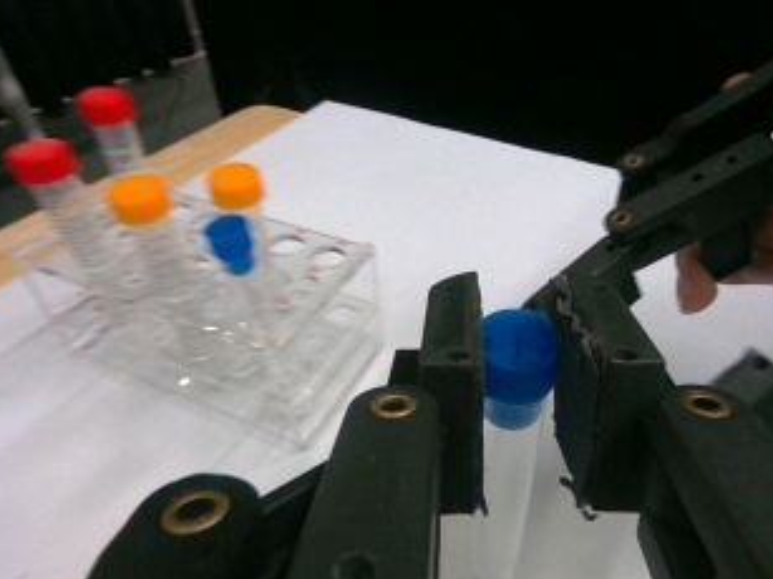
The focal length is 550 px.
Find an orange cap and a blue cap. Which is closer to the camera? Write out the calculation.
Orange cap: pixel (142, 205), depth ≈ 20.7 cm
Blue cap: pixel (519, 331), depth ≈ 9.4 cm
Comparison: 9.4 < 20.7
Closer: blue cap
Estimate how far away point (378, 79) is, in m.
1.166
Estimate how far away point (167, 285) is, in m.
0.236
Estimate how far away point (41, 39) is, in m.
1.789
